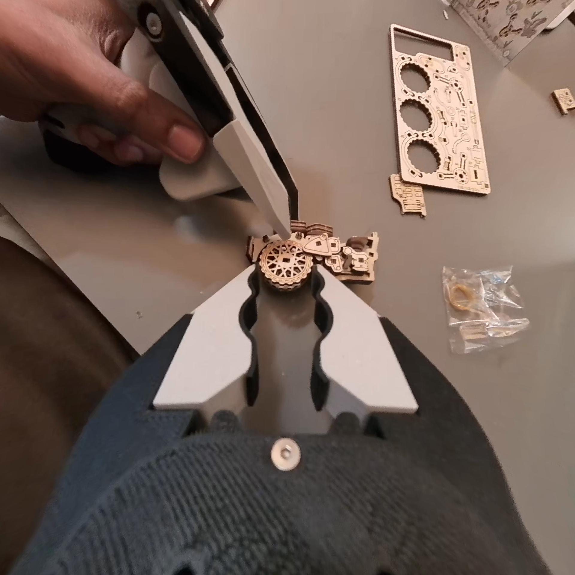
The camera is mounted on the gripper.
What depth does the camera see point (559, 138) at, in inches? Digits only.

9.9

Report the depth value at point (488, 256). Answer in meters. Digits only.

0.210

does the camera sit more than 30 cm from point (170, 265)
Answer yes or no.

no

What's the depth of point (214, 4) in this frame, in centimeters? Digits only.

20.3

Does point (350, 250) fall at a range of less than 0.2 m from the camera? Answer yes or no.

yes

